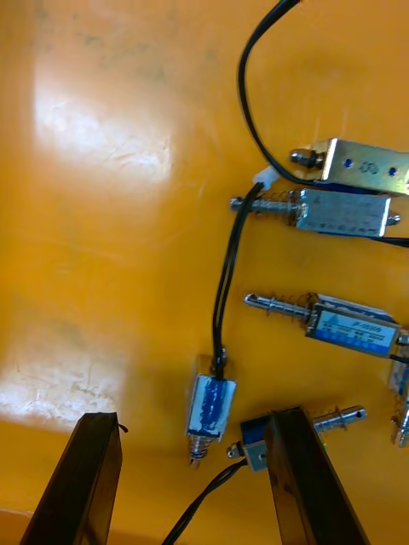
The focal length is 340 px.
The camera sees the yellow bin located at (x=101, y=255) at a depth of 126mm.
The camera sees the spot at (x=201, y=232) at a depth of 124mm.
Comparing the spot at (x=342, y=442) with the spot at (x=85, y=96), the nearer to the camera is the spot at (x=85, y=96).
The range from the camera to the spot at (x=224, y=46) is 110mm.
From where the picture was taken, the spot at (x=176, y=272) is about 128mm away.
The actual distance between the spot at (x=85, y=96) and the yellow bin located at (x=101, y=255) is close to 55mm.
